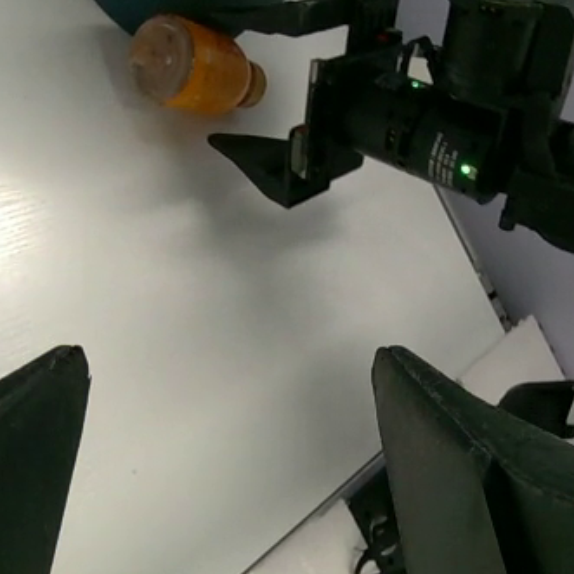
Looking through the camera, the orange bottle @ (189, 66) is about 0.467m away.
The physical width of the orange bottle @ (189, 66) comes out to 0.061m.
